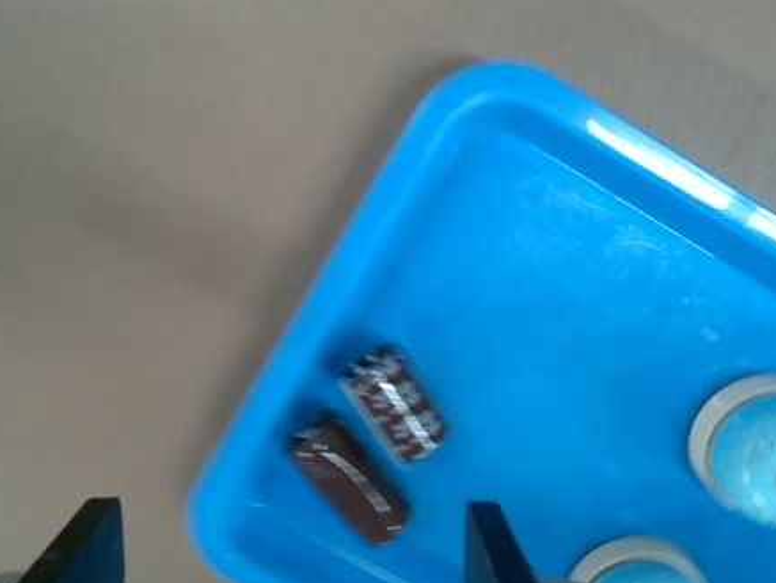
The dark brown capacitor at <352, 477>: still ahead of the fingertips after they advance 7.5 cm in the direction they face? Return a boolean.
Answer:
True
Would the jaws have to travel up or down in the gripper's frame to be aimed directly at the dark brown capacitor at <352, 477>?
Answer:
down
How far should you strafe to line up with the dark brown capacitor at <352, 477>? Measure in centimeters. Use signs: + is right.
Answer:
+1.7
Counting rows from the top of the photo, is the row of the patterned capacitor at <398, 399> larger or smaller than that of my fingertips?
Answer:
Smaller
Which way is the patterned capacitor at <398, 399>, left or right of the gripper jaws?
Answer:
right
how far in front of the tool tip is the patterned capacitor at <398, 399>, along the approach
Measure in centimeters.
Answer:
13.0
